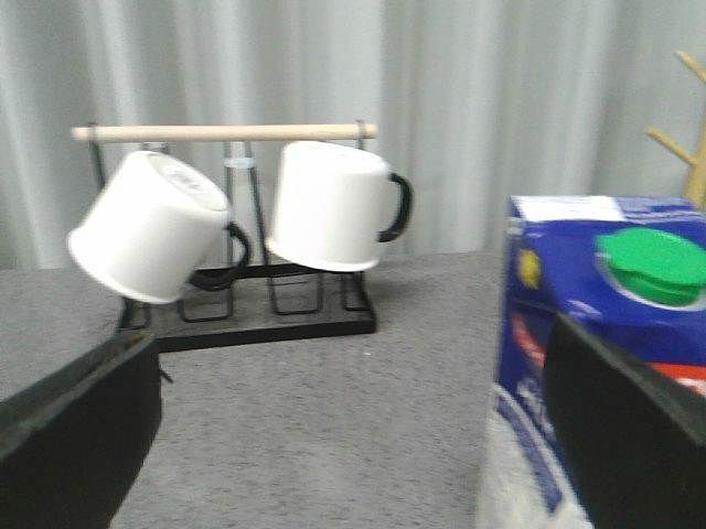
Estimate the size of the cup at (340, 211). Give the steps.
Real span ~ 9.9 cm
Edges: (330, 271), (352, 148)
Span in pixels = sqrt((352 - 330)**2 + (271 - 148)**2) = 125 px
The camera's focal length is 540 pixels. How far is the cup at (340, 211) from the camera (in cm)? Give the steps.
Distance from the camera = focal length * real span / span in pixels = 540 * 9.9 / 125 = 42.8 cm
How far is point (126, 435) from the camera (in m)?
0.083
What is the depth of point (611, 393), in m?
0.079
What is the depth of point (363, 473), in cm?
34.9
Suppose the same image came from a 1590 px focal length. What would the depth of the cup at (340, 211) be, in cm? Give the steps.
Distance from the camera = focal length * real span / span in pixels = 1590 * 9.9 / 125 = 125.9 cm
